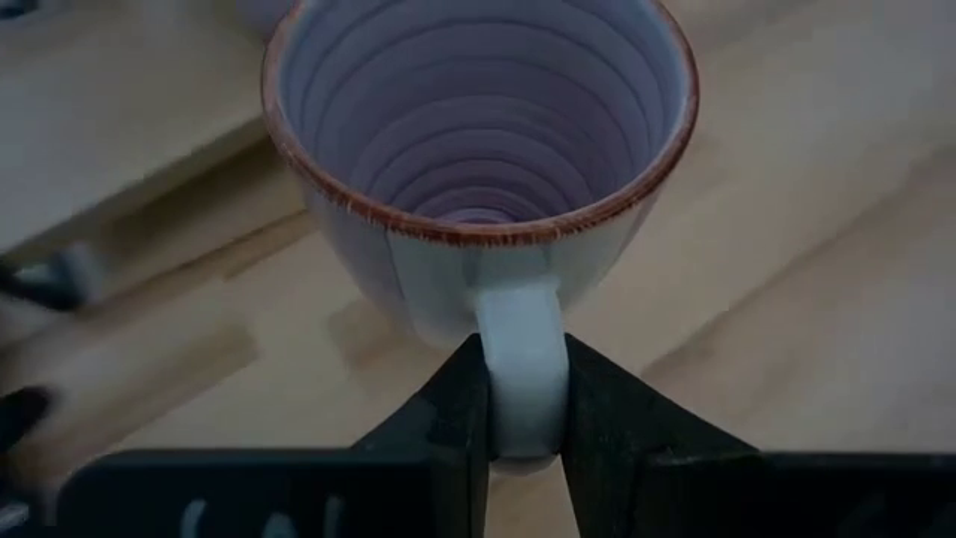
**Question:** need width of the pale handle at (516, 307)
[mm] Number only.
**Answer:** 14

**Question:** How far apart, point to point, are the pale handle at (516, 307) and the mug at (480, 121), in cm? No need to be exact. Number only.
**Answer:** 8

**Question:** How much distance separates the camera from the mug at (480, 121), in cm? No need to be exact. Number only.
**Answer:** 15

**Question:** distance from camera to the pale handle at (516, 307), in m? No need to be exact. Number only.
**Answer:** 0.09

